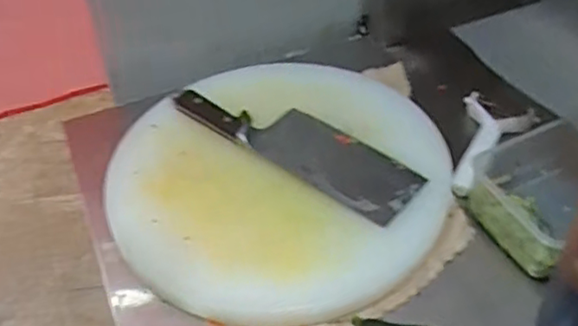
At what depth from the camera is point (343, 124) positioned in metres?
0.797

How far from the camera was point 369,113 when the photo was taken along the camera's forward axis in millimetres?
802

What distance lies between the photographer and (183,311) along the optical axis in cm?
61.1

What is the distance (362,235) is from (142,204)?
233 mm

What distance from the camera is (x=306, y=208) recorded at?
2.202 feet

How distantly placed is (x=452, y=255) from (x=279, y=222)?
0.177m

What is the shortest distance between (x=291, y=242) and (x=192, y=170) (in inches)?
6.13

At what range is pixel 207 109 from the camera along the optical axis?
2.502 feet

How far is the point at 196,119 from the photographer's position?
770mm

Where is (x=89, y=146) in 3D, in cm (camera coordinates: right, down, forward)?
(-23.7, -2.0, 77.4)

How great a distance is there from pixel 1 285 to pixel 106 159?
1.044 m

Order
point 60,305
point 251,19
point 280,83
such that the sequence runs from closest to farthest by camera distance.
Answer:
point 280,83 < point 251,19 < point 60,305

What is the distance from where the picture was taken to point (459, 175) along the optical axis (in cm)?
70.9

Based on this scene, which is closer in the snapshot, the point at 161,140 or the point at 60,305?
the point at 161,140

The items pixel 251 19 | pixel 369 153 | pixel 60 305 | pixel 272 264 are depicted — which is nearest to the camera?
pixel 272 264

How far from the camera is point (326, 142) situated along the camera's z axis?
71.0cm

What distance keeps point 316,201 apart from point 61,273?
3.626 feet

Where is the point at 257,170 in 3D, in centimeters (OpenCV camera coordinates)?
(-3.5, 0.8, 71.7)

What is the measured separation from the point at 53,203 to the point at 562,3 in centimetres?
143.4

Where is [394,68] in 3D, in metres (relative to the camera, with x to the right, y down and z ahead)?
(0.143, -0.128, 0.869)

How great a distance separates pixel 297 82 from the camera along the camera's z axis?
80.8 cm

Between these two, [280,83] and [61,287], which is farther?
[61,287]

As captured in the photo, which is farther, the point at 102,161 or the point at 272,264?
the point at 102,161
